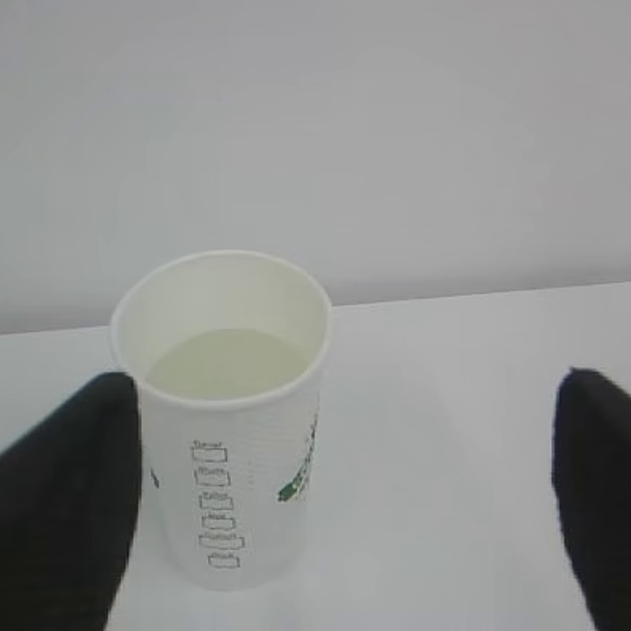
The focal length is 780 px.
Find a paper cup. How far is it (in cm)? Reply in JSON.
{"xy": [228, 458], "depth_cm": 26.2}
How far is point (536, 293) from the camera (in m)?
0.500
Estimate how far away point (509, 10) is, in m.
0.409
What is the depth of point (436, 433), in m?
0.391
